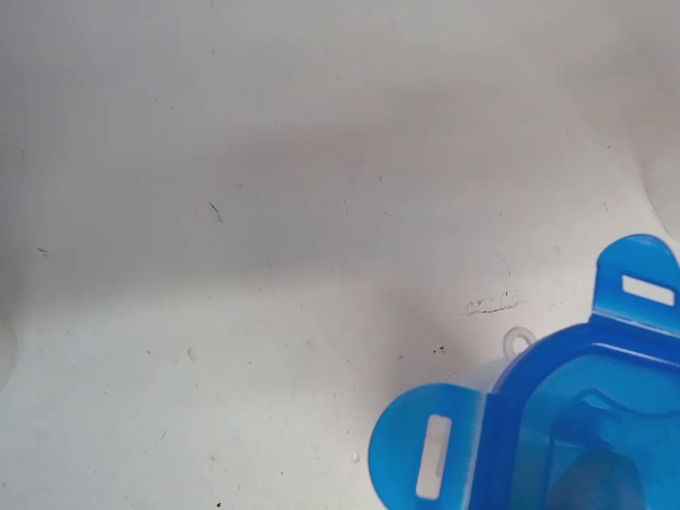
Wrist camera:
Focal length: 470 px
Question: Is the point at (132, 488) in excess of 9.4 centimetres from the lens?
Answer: yes

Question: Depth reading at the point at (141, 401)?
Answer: 24.0 centimetres

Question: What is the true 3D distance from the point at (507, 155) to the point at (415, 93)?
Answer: 6.6 centimetres

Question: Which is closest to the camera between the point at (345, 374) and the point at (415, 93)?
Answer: the point at (345, 374)

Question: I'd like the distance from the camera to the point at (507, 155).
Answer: 29.1 centimetres

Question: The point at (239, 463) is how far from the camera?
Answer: 23.7 centimetres

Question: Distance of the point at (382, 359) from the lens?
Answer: 25.4 centimetres

